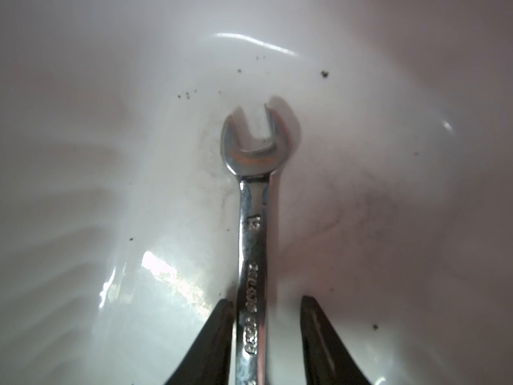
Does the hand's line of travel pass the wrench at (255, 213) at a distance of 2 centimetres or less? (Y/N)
N.
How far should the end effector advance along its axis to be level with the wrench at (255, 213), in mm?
9 millimetres.
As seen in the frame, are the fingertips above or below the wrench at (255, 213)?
Below.
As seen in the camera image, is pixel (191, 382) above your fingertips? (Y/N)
N.
